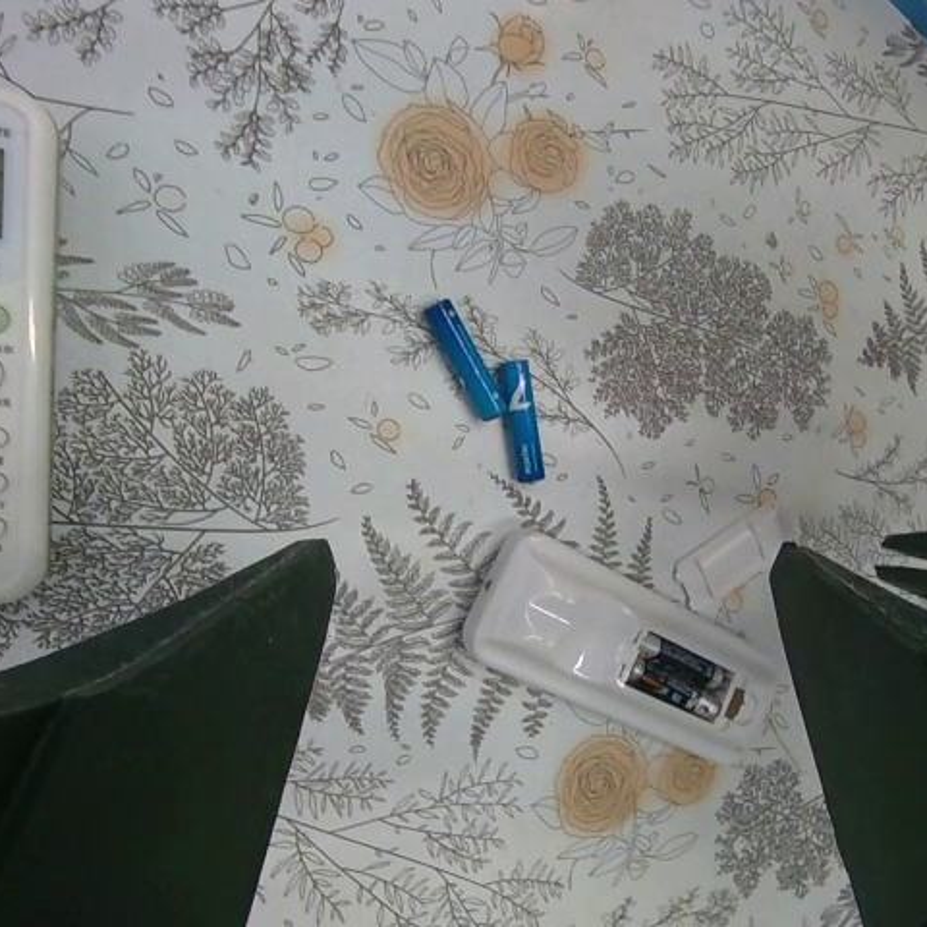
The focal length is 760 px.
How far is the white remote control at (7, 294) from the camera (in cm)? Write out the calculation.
Actual size ≈ 12.9 cm
Edges: (7, 91), (7, 599)
Size in the image = 599 − 91 = 508 px
Depth = focal length × actual size ÷ size in the image = 760 × 12.9 ÷ 508 = 19.3 cm
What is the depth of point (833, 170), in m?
0.331
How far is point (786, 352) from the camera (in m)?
0.324
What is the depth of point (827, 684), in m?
0.121
